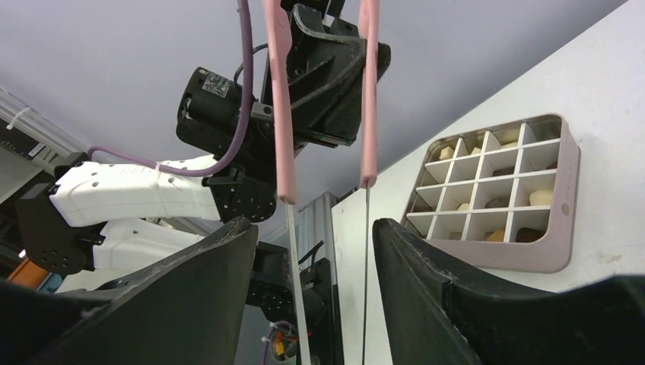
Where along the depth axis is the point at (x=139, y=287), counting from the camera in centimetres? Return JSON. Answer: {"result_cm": 6.8}
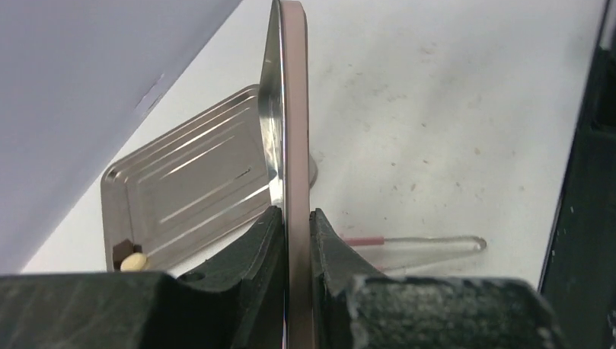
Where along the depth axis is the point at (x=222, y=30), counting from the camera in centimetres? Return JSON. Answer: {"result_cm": 75.3}
